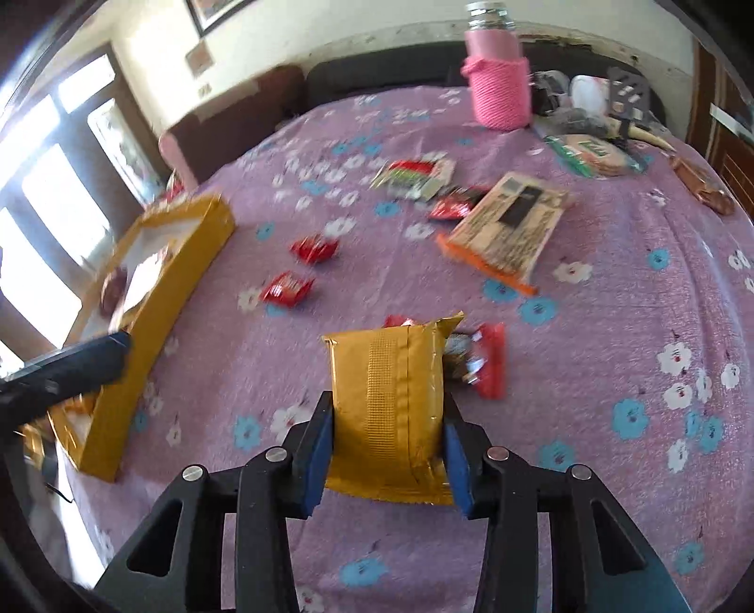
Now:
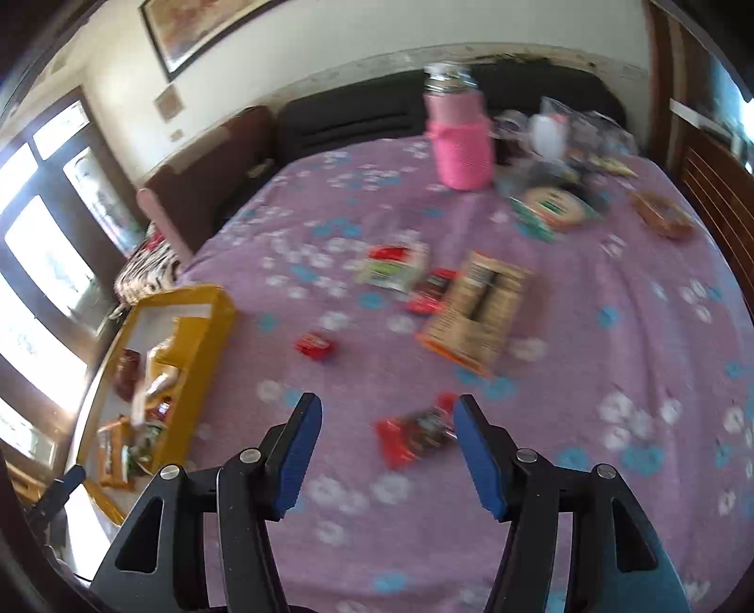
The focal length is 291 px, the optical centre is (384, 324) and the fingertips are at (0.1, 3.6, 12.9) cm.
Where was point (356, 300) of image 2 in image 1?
[369, 209]
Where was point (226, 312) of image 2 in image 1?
[223, 224]
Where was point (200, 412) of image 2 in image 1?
[171, 325]
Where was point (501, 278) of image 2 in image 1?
[538, 194]
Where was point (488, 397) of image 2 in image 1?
[524, 318]
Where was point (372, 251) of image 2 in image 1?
[393, 163]
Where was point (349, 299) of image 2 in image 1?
[361, 208]
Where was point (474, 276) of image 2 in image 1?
[507, 187]
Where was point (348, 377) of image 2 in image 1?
[348, 284]
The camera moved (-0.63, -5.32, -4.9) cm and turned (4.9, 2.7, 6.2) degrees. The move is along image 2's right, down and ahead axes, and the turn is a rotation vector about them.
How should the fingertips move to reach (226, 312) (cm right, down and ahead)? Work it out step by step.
Same point in image 1: (223, 224)
Lens distortion: too large to triangulate
Estimated depth ≈ 31.1 cm
Right of the camera ≈ -18.9 cm
Down from the camera ≈ -1.4 cm
From the fingertips = (right, down, depth) − fingertips = (-18.9, -1.4, 31.1) − (0.1, 3.6, 12.9) = (-19.0, -5.0, 18.2) cm
Would the fingertips close on that exact spot? no
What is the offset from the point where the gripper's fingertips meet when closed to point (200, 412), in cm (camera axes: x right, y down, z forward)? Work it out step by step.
Same point in image 1: (171, 325)
Lens distortion: too large to triangulate
Estimated depth ≈ 25.4 cm
Right of the camera ≈ -19.7 cm
Down from the camera ≈ 9.4 cm
From the fingertips = (right, down, depth) − fingertips = (-19.7, 9.4, 25.4) − (0.1, 3.6, 12.9) = (-19.8, 5.8, 12.5) cm
Would the fingertips close on that exact spot? no
